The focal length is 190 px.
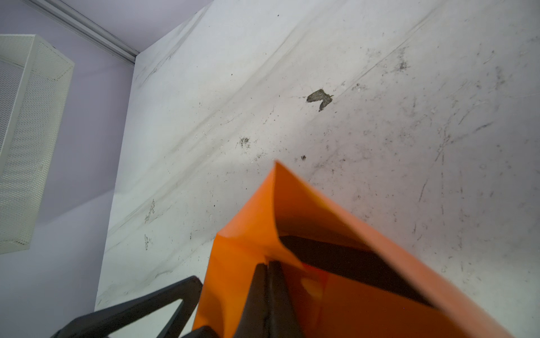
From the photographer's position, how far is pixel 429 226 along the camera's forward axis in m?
0.17

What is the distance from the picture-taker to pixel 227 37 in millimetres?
356

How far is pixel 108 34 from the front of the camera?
511mm

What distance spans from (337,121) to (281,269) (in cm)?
18.2

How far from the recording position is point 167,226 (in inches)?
13.64

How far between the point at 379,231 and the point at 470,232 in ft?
0.21

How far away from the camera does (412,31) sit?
0.20 m

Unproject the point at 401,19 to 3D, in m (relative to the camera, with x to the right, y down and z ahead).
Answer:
(0.148, -0.148, 0.208)

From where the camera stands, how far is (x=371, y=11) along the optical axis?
0.743 ft

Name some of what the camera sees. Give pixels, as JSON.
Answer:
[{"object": "paper", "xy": [243, 248]}]

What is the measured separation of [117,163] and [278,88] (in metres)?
0.50

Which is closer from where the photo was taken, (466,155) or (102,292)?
(466,155)

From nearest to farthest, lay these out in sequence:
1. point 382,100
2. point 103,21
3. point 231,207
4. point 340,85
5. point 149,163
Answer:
1. point 382,100
2. point 340,85
3. point 231,207
4. point 149,163
5. point 103,21

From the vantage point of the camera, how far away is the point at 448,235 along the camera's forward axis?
0.524 ft

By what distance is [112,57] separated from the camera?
21.11 inches

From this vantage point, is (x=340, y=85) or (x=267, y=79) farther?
(x=267, y=79)

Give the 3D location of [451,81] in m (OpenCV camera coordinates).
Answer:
(0.173, -0.072, 0.177)

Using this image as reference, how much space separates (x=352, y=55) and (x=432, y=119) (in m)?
0.11
